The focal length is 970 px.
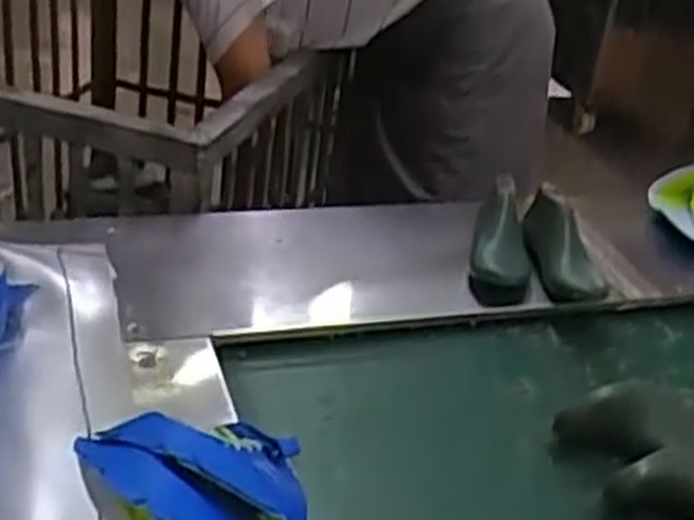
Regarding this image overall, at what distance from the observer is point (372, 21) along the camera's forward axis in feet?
5.04

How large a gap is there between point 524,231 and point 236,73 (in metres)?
0.67

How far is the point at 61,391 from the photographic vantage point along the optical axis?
2.711ft

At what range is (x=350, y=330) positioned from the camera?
1.01m

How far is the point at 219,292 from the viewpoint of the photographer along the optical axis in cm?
102.7

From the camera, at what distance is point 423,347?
3.330 ft

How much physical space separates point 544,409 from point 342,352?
0.21 metres

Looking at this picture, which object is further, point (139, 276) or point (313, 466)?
point (139, 276)

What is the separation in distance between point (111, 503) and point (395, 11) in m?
1.05

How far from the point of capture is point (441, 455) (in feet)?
2.83

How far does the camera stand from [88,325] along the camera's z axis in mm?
930

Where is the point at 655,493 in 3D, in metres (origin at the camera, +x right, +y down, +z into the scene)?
(0.262, 0.199, 0.819)

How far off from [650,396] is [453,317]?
235 mm

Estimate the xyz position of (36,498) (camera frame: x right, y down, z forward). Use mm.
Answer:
(-240, 185, 751)

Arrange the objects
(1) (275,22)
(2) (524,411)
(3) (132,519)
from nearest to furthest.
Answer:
(3) (132,519), (2) (524,411), (1) (275,22)

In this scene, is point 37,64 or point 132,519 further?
point 37,64

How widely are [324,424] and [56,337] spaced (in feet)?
0.86

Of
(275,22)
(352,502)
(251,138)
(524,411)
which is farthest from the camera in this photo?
(275,22)

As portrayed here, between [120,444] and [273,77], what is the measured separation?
101.0cm

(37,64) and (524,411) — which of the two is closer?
(524,411)

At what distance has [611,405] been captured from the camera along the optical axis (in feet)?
2.95

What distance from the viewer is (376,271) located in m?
1.08

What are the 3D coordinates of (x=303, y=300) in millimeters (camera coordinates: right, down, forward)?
(-48, 45, 1070)
